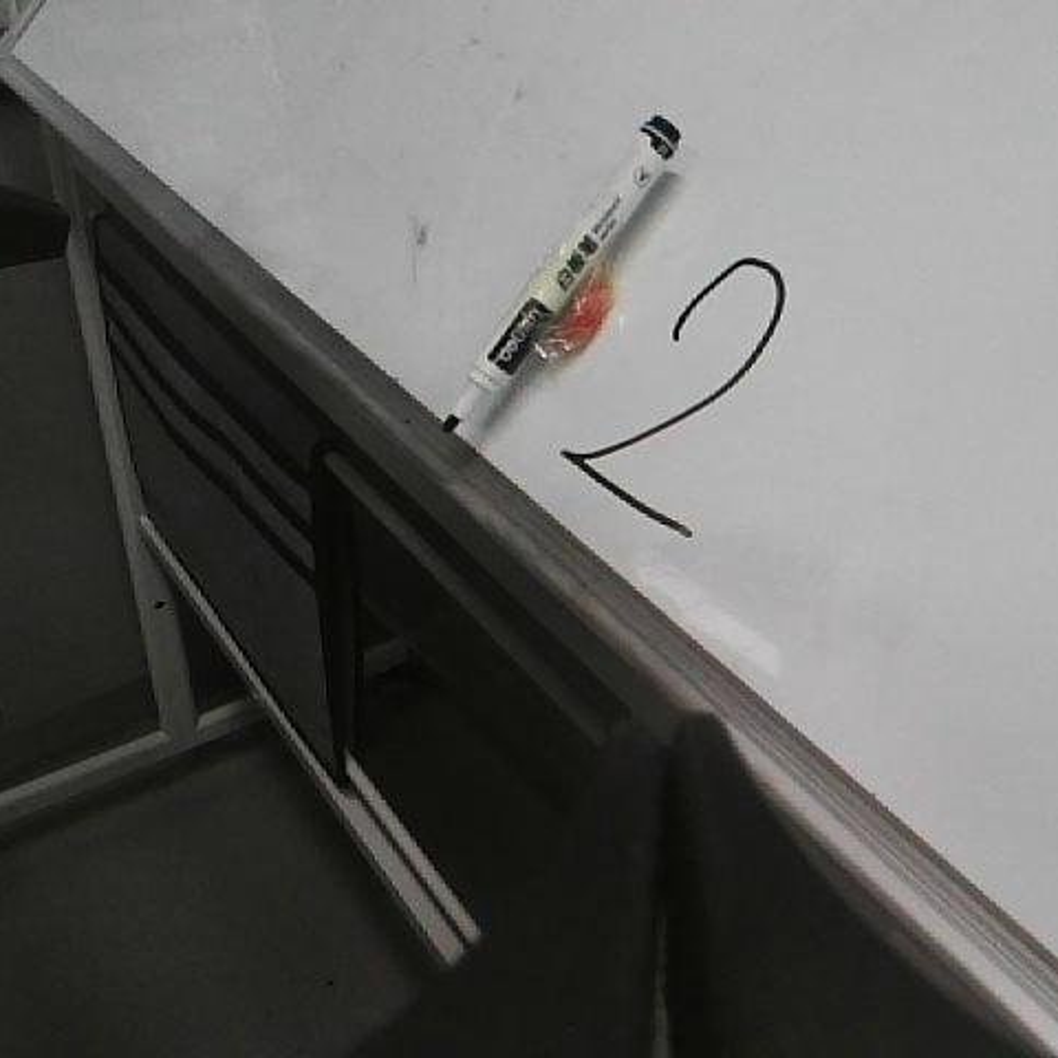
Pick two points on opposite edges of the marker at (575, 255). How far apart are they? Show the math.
True size ≈ 13.7 cm
Opposite edges: (447, 431), (672, 123)
Size in the image = √((672 − 447)² + (431 − 123)²) = 381 px
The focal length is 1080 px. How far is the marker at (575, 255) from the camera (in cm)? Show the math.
Depth = focal length × true size ÷ size in the image = 1080 × 13.7 ÷ 381 = 38.8 cm
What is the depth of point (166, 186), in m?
0.605
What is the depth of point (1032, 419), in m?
0.302
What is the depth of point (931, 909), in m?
0.269
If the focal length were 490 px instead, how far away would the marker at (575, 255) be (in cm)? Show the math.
Depth = focal length × true size ÷ size in the image = 490 × 13.7 ÷ 381 = 17.6 cm
